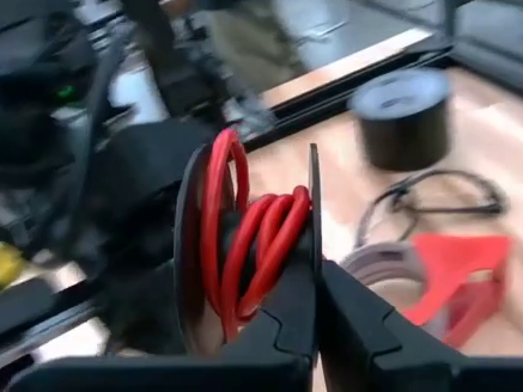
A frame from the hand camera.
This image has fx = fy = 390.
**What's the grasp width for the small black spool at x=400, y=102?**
9.2 centimeters.

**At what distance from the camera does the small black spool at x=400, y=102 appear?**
41.4 centimeters.

